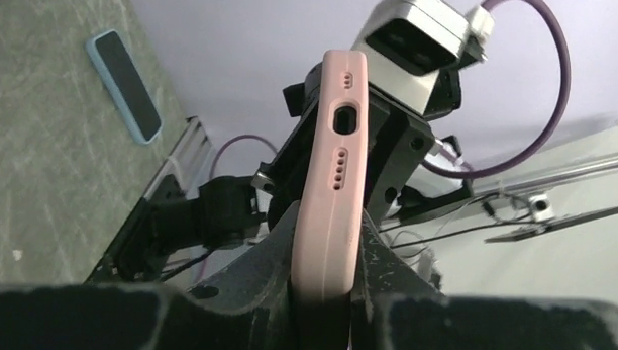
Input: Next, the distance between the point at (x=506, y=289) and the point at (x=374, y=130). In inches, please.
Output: 46.1 inches.
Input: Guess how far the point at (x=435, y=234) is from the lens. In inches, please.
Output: 35.9 inches.
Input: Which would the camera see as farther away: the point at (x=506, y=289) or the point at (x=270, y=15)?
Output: The point at (x=506, y=289).
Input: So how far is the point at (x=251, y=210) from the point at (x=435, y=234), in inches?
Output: 19.7 inches.
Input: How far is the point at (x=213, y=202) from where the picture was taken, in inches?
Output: 21.8 inches.
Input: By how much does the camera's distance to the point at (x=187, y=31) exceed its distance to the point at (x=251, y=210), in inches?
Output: 7.7 inches.
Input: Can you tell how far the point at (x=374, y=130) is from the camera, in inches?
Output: 9.3 inches.
